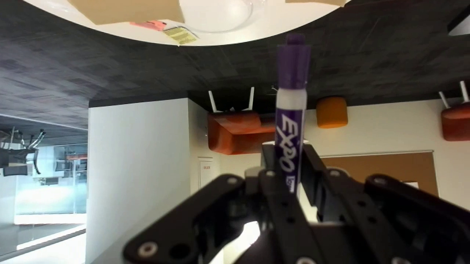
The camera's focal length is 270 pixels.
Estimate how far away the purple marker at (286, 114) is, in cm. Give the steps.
Actual span ~ 1.6 cm
Edges: (275, 114), (304, 115)
Span in pixels = sqrt((304 - 275)**2 + (115 - 114)**2) = 29 px
Depth = focal length * actual span / span in pixels = 270 * 1.6 / 29 = 14.9 cm
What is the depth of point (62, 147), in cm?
605.7
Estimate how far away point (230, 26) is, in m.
0.54
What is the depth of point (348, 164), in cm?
438.2
